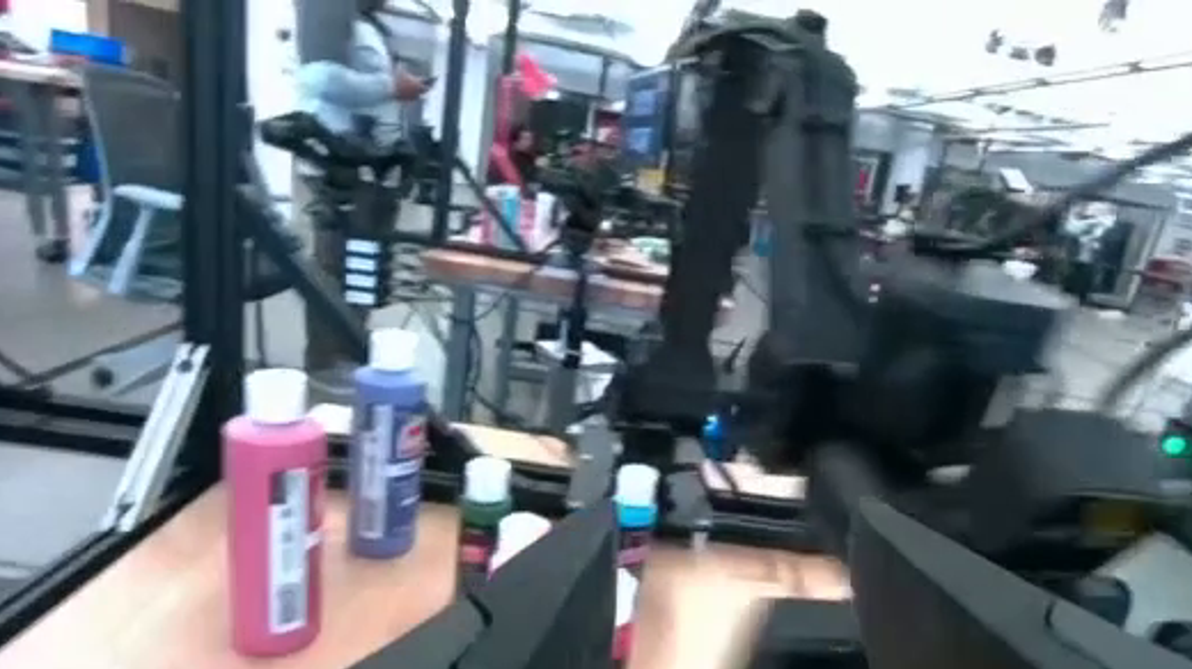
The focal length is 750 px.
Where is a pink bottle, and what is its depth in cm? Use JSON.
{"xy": [276, 457], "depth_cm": 38.9}
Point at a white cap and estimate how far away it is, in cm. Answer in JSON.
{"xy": [271, 386], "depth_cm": 39.4}
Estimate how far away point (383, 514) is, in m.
0.529
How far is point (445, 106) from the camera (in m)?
1.985
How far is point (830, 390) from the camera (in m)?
0.318
